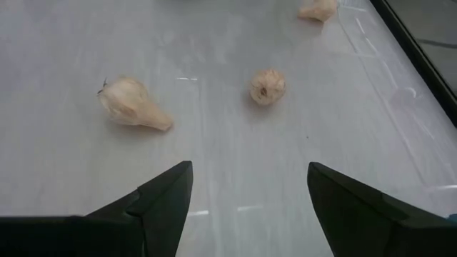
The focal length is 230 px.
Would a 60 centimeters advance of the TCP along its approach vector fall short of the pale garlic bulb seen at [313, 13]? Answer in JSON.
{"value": false}

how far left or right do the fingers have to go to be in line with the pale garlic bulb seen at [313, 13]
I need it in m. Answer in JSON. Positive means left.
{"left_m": -0.128}

